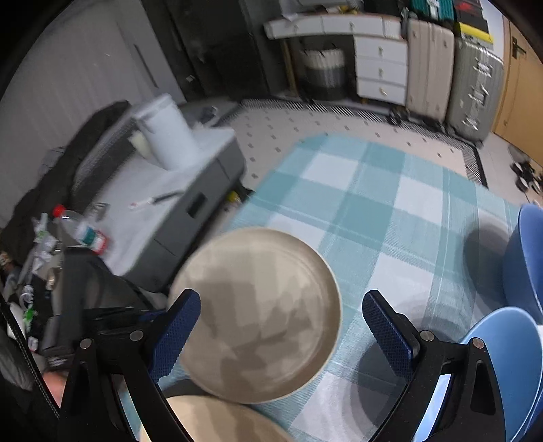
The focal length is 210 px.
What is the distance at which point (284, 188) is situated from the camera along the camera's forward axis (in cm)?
30.5

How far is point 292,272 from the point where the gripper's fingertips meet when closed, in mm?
101

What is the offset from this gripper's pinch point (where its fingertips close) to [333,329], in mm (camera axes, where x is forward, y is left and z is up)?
(51, -48, -52)

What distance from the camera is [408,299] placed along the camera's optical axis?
0.189 m

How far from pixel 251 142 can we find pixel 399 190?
1.093 metres

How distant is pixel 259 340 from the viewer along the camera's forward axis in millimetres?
199

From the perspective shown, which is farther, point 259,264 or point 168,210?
point 168,210

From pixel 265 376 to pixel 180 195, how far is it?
0.475 m

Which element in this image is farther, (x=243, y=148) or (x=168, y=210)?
(x=243, y=148)

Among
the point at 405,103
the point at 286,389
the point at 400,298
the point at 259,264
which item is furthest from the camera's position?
the point at 405,103

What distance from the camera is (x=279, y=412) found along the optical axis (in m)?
0.154

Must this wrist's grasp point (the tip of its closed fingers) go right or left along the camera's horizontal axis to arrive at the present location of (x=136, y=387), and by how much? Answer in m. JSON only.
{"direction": "left", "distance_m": 0.044}

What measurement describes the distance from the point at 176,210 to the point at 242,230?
0.345 metres

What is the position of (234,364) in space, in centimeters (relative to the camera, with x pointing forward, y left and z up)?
(18.8, 5.0, -13.6)

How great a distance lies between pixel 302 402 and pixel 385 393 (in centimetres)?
8.4

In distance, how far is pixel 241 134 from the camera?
4.126ft

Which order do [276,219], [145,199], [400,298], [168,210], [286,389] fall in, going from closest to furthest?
[286,389], [400,298], [276,219], [168,210], [145,199]

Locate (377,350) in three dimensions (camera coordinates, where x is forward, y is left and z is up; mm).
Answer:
(170, -96, -114)

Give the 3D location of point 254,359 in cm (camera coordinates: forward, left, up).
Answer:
(18.8, 2.7, -12.8)

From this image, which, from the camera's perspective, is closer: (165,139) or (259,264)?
(259,264)

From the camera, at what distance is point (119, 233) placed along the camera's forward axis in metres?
0.484

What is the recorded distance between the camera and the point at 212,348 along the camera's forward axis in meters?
0.200

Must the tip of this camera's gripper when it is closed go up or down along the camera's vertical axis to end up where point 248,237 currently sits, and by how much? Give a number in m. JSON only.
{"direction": "up", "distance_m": 0.034}

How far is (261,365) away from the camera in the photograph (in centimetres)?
18.4

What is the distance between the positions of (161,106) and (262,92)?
136.5cm

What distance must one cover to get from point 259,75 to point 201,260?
1.696 metres
